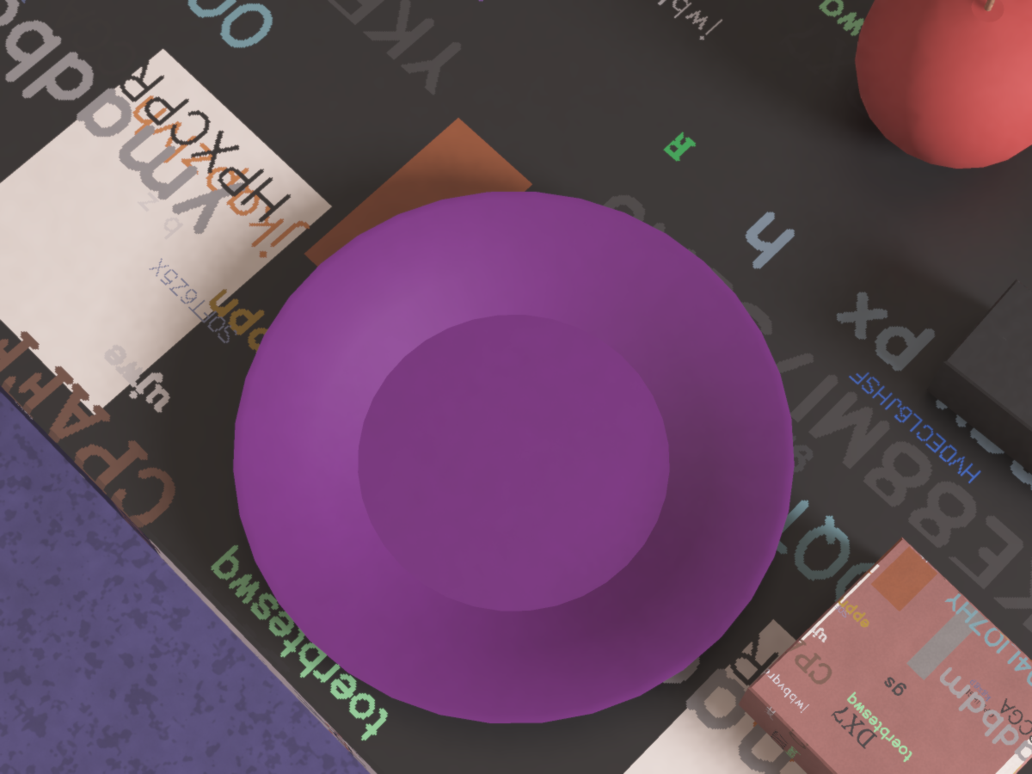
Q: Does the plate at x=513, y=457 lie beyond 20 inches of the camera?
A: yes
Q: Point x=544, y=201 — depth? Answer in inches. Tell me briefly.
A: Estimated at 27.8 inches.
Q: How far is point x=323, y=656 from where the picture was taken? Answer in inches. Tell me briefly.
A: 26.3 inches.
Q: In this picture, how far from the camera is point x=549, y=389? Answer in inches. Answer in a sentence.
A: Point x=549, y=389 sits about 27.5 inches away.
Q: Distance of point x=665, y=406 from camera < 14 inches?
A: no
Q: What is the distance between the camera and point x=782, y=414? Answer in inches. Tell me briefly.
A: About 26.7 inches from the camera.
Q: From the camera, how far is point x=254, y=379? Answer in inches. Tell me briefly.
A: Estimated at 26.8 inches.
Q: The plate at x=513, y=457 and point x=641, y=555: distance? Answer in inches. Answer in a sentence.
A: I get 2.3 inches.
